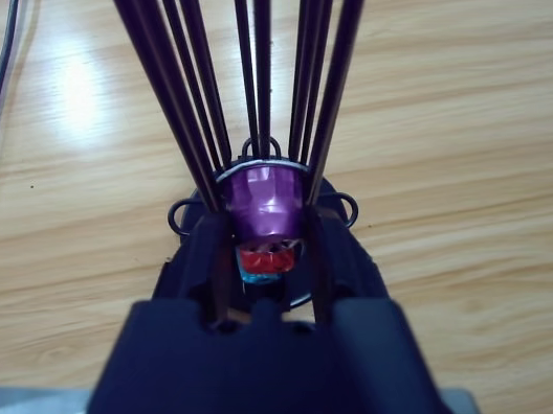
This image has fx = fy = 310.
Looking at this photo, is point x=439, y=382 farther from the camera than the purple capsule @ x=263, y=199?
yep
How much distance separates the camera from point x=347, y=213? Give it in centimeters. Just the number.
21.5
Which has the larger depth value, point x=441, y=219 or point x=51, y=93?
point x=51, y=93
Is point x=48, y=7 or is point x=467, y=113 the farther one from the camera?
point x=48, y=7
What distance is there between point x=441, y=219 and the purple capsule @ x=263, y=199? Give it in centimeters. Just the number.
16.6
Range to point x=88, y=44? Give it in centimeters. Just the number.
28.5
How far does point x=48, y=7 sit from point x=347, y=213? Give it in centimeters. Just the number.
35.3
